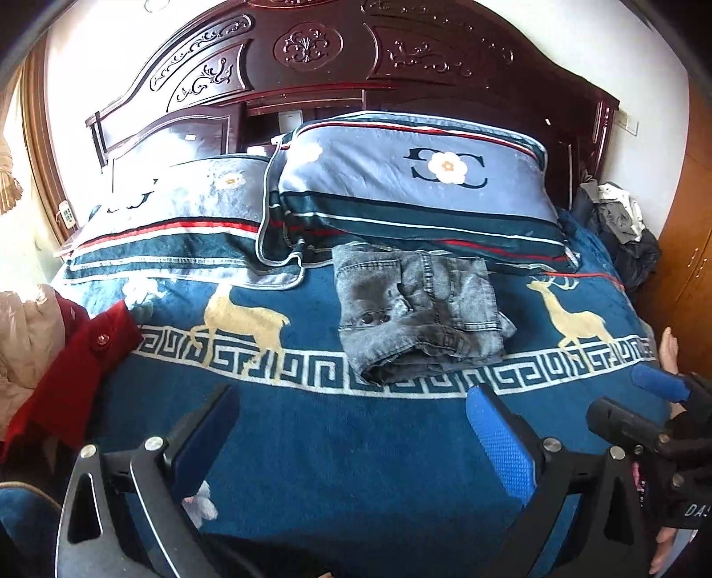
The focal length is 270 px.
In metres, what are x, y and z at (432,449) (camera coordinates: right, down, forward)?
(0.086, 0.153, 0.255)

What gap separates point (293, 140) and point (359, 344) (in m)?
0.556

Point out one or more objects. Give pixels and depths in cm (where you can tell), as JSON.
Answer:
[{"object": "blue deer-pattern blanket", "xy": [356, 436], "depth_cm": 26.9}, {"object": "dark carved headboard", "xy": [312, 49]}, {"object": "wooden wardrobe", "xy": [694, 231]}]

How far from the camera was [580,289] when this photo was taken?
41.2cm

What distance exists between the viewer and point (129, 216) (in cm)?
45.1

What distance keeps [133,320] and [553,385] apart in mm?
676

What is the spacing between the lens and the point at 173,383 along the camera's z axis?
300mm

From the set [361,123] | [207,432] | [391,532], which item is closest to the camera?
[207,432]

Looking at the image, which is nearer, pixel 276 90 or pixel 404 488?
pixel 404 488

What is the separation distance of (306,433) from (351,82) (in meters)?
0.878

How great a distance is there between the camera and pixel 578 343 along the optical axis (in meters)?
0.338

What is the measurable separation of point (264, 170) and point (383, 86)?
44.1cm

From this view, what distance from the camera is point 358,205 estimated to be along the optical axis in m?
0.500

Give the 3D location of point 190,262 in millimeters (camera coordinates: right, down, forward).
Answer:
(-307, -84, 454)

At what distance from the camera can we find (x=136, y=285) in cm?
44.6

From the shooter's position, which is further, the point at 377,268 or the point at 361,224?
the point at 361,224

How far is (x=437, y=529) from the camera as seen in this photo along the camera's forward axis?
189 mm

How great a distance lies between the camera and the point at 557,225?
46.4cm
